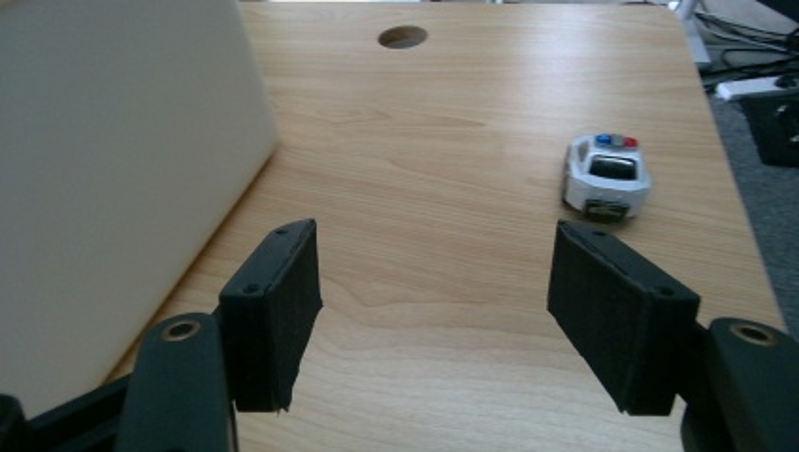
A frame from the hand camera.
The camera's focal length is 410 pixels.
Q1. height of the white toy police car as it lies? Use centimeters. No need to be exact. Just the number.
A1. 4

